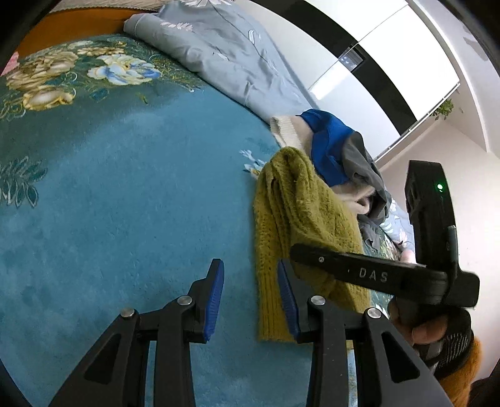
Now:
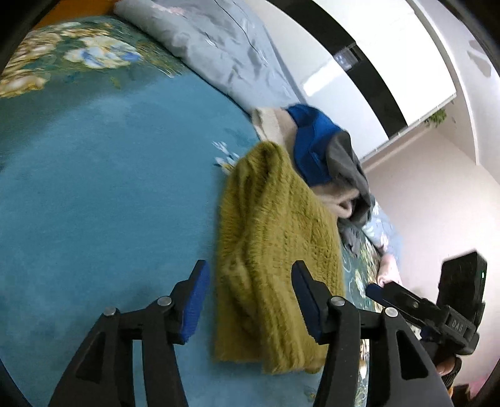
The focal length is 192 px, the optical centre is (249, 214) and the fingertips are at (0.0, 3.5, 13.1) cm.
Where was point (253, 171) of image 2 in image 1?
[279, 174]
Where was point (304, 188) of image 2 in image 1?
[324, 187]
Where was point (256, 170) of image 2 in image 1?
[281, 173]
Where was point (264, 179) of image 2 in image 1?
[289, 181]
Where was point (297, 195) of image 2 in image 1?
[319, 193]
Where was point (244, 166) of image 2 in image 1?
[270, 170]
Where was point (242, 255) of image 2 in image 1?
[277, 247]
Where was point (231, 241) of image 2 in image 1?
[266, 235]
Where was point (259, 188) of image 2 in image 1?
[285, 189]
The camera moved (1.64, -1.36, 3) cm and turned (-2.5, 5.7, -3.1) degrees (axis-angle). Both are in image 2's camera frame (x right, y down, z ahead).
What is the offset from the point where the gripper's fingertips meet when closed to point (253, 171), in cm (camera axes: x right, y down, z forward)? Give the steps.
In image 1: (279, 174)
Lens distortion: small
With the camera's turn undone = (279, 174) rotated by (2.5, -5.7, 3.1) degrees = (262, 167)
Shift in x = 262 - 253 = 9 px, too small to triangulate
Depth by eye: about 26.8 cm
Right of the camera: about 0.6 cm
Down from the camera: about -6.2 cm
Offset = (right, down, depth) - fingertips = (0.6, -6.2, 26.8) - (0.0, 3.5, 13.1) = (0.6, -9.7, 13.7) cm
Between the fingers? no
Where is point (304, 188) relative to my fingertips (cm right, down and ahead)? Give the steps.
In image 1: (324, 187)
Lens distortion: small
With the camera's turn undone = (324, 187) rotated by (2.5, -5.7, 3.1) degrees = (305, 183)
Shift in y = 183 - 188 = -5 px, too small to triangulate
Depth by eye: about 28.0 cm
Right of the camera: about 8.3 cm
Down from the camera: about -4.0 cm
Offset = (right, down, depth) - fingertips = (8.3, -4.0, 28.0) - (0.0, 3.5, 13.1) = (8.3, -7.5, 14.9) cm
Between the fingers? no
